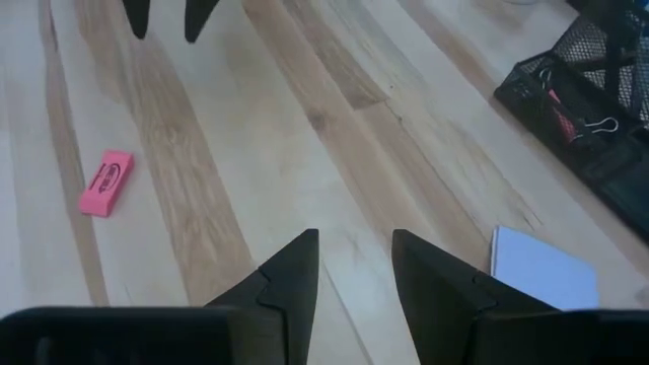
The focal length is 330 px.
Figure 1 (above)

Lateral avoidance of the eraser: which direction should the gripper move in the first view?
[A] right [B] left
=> A
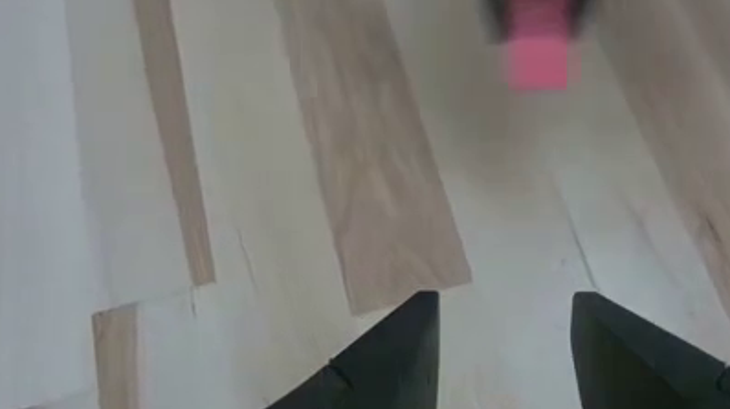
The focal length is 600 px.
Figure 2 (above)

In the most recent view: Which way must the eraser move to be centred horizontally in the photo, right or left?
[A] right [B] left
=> B
